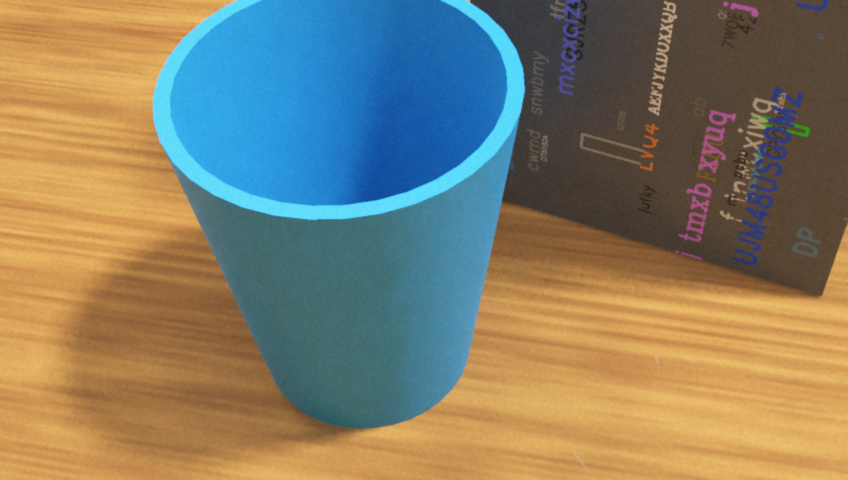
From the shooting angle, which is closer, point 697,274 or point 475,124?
point 475,124

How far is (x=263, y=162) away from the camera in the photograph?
0.244 m

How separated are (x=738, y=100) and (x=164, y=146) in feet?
0.385

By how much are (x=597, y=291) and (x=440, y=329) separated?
6.0 cm

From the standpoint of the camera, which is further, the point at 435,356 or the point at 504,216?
the point at 504,216

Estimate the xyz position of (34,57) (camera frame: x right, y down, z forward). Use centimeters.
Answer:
(-11.4, -5.3, 33.8)

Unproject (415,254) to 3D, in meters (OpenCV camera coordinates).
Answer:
(-0.001, 0.002, 0.199)

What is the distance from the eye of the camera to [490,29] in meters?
0.216

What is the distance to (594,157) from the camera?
0.268 metres

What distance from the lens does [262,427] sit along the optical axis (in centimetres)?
25.0

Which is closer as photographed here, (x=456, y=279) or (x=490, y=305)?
(x=456, y=279)

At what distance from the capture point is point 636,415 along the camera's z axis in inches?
9.80

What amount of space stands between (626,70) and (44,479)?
0.492 ft

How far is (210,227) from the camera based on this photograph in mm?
204

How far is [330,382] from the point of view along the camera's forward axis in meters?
0.233

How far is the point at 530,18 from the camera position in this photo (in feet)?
0.810

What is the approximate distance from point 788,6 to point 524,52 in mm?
59
